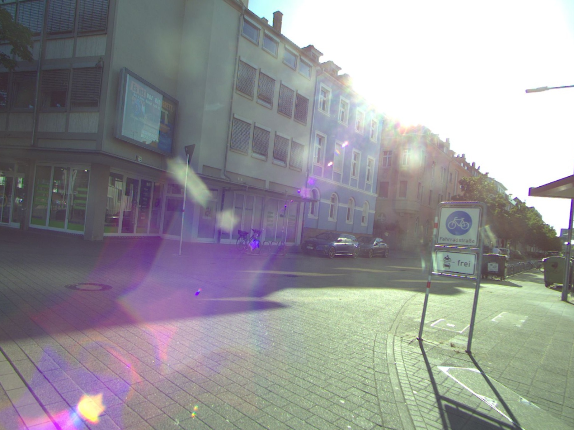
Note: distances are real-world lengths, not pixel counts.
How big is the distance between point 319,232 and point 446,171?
31.7 metres

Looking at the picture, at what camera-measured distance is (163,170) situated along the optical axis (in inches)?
590

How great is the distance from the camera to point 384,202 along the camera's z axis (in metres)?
42.6

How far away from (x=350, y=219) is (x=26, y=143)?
923 inches

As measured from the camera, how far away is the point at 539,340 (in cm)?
650

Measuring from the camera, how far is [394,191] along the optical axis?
4171 centimetres

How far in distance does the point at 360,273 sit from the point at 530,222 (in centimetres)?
7468

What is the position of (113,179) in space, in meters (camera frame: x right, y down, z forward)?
(-9.74, -1.93, 19.43)

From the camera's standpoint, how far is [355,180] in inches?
1207

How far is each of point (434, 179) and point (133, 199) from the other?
3921cm

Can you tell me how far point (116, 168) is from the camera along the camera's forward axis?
14873mm

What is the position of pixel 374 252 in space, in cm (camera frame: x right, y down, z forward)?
(606, 249, 2493)

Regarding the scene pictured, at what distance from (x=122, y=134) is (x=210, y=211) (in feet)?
19.3

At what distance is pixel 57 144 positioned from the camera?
48.2 feet

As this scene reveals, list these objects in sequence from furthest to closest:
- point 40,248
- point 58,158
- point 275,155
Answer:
point 275,155 → point 58,158 → point 40,248

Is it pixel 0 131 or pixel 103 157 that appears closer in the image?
pixel 103 157

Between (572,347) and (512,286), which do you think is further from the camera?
(512,286)

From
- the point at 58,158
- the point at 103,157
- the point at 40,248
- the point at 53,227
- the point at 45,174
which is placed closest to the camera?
the point at 40,248

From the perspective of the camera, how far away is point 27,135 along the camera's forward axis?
15.1 metres

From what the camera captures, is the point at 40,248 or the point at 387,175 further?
the point at 387,175

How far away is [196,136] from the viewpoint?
17856mm

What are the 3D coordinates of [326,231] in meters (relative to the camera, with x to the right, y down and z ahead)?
(3.00, 1.22, 27.41)

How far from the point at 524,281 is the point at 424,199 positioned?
25.7 metres
